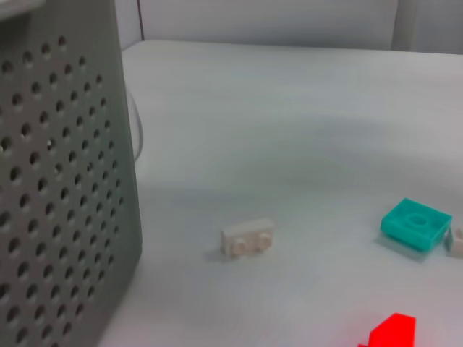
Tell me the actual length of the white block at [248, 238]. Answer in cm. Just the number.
3.3
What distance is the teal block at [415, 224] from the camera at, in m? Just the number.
0.273
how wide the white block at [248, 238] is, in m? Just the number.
0.019
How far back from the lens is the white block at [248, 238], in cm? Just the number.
26.6
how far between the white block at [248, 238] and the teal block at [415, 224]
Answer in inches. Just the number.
4.1
